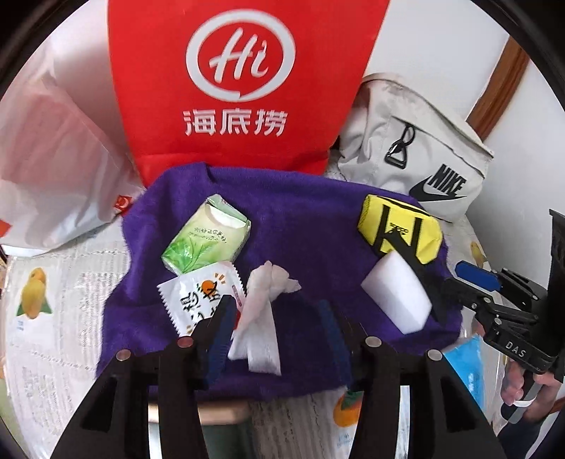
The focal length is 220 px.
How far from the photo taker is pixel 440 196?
26.7 centimetres

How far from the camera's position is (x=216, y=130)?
6.98 inches

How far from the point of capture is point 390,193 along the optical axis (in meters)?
0.257

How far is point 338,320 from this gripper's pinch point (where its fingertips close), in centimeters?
4.8

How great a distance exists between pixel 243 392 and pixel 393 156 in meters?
0.298

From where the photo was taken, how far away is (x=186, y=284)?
0.148 meters

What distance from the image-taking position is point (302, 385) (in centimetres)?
14.6

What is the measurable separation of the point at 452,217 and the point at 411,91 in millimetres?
252

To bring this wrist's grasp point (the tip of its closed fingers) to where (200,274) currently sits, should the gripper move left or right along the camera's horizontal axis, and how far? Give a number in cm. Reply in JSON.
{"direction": "left", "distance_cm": 5.9}

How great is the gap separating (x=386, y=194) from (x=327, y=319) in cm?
22.1

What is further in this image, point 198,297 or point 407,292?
point 407,292

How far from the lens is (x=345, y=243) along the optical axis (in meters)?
0.238

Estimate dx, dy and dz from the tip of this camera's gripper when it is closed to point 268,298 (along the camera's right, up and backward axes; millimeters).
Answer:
(-8, -8, -40)

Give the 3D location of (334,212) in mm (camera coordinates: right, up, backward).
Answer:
(67, 40, -255)

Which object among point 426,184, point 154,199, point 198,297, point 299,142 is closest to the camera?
point 198,297

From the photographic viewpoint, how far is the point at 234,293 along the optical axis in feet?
0.541

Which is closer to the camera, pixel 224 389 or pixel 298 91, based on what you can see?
pixel 224 389

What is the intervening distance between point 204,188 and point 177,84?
10.6cm

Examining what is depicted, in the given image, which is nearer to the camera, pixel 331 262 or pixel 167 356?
pixel 167 356

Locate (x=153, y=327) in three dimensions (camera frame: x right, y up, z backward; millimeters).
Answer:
(-91, -60, -130)

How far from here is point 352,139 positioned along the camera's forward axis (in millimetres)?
256

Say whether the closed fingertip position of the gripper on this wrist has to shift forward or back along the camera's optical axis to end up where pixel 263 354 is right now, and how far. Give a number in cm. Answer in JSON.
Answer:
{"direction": "forward", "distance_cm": 2.0}

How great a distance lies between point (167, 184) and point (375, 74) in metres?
0.291

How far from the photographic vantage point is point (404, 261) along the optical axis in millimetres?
207

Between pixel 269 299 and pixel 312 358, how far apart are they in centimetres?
6.5

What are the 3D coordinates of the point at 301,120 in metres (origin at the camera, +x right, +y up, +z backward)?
(0.022, 0.119, -0.182)

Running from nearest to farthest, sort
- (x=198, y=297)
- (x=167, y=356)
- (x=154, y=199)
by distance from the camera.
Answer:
(x=167, y=356), (x=198, y=297), (x=154, y=199)
